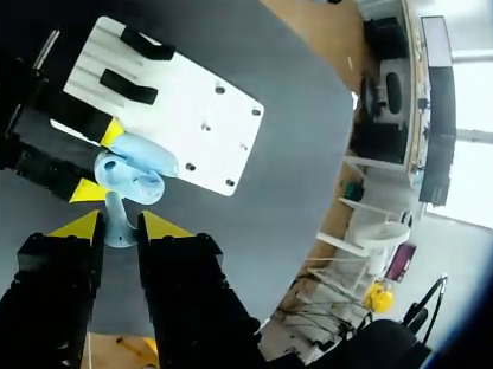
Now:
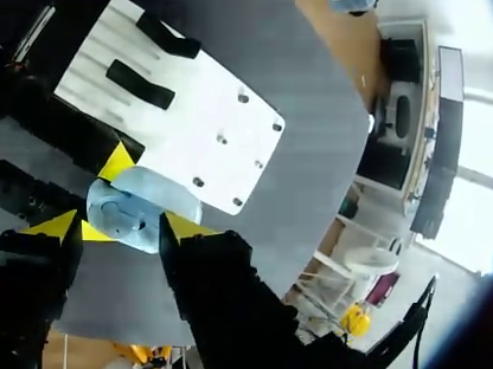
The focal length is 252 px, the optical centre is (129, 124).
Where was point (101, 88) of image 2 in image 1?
[97, 94]
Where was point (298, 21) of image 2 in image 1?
[264, 17]
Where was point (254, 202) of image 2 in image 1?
[245, 184]
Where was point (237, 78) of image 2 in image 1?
[213, 73]
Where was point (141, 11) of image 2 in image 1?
[123, 27]
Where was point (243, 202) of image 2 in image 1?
[236, 183]
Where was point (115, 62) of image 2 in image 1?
[106, 71]
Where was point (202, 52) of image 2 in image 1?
[177, 55]
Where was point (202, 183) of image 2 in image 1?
[193, 168]
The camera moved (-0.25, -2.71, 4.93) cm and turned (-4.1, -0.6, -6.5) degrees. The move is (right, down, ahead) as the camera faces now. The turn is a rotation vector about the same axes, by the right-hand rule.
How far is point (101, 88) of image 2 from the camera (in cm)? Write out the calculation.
Match in image 1: (97, 94)
Lens distortion: small
With the camera's turn undone = (97, 94) rotated by (4.1, 0.6, 6.5) degrees = (104, 72)
Parallax in y = 72 − 88 = -16 px
Pixels from centre = 72 − 124 = -52 px
Depth = (focal length × move down − pixels from centre × move ahead) / parallax = (252 × (-2.71) − (-52) × 4.93) / (-16) = (-682.92 − (-256.36)) / (-16) = -426.56 / (-16) = 26.7 cm
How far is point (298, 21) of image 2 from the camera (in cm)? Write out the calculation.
Match in image 1: (264, 17)
Lens distortion: too large to triangulate
Estimated depth ≈ 32.1 cm
